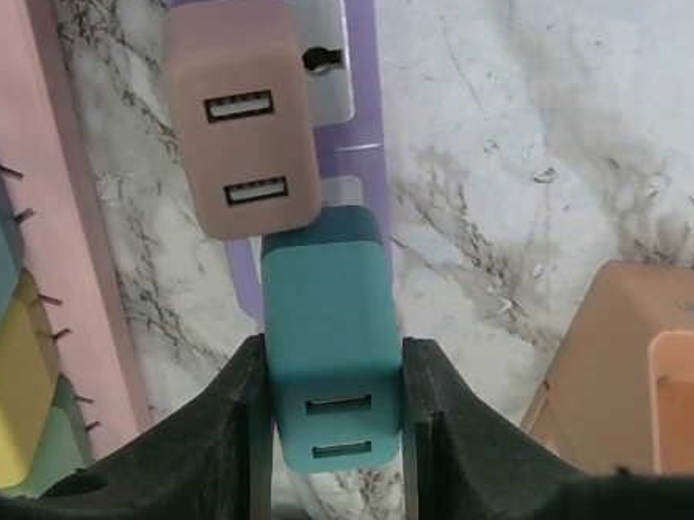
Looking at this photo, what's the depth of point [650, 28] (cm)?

It's about 21 centimeters away.

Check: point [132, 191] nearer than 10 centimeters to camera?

nope

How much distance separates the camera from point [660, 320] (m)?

Its depth is about 0.23 meters.

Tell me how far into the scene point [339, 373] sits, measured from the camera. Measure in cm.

That's 13 centimeters.

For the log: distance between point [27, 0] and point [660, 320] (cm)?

Around 21 centimeters, point to point.

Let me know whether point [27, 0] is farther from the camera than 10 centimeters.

yep

